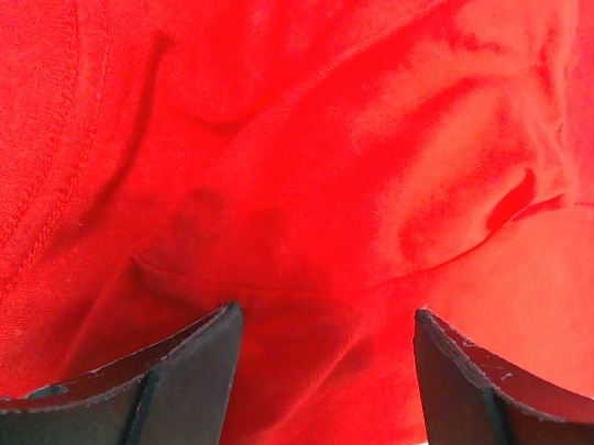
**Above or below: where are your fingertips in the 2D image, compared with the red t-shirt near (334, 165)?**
below

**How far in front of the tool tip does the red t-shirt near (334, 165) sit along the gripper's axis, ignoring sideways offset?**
approximately 5.2 cm

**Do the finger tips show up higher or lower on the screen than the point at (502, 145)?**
lower

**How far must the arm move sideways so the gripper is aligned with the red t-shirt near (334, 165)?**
right 0.3 cm

